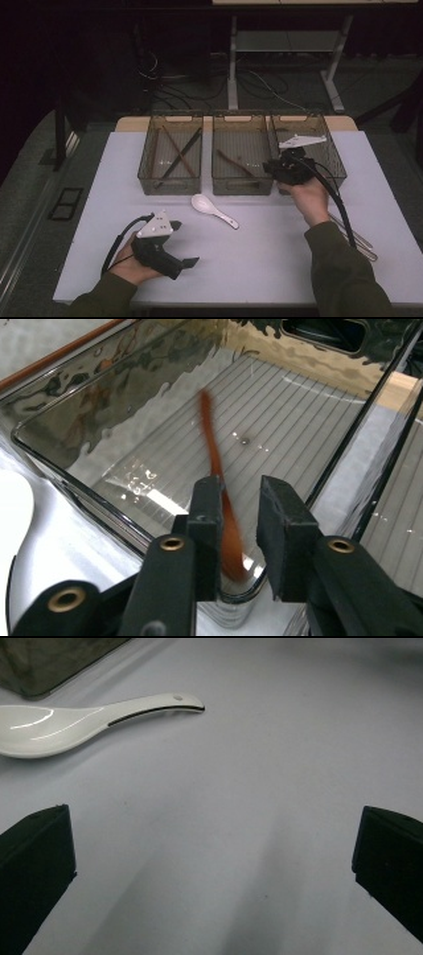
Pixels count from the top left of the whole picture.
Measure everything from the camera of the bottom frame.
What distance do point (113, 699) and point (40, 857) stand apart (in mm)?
156

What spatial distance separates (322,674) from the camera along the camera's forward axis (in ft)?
0.834

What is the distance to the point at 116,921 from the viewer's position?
0.369 feet

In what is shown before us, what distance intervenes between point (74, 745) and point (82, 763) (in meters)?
0.011

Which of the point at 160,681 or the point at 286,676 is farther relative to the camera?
the point at 286,676

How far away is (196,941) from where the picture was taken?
0.372 ft

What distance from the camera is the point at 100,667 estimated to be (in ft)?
0.703

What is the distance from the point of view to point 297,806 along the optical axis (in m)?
0.163

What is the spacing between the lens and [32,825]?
0.066 m

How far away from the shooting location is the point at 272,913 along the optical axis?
0.125 meters

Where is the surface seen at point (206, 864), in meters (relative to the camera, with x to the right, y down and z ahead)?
(-0.002, 0.032, 0.133)

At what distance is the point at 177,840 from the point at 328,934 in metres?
0.076

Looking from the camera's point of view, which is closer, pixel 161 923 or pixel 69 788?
pixel 161 923

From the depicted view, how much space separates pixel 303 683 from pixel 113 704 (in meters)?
0.157

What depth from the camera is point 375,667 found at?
27.4cm

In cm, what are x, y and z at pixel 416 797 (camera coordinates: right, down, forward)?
(12.2, 0.0, 18.0)

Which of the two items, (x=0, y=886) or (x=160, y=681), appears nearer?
(x=0, y=886)
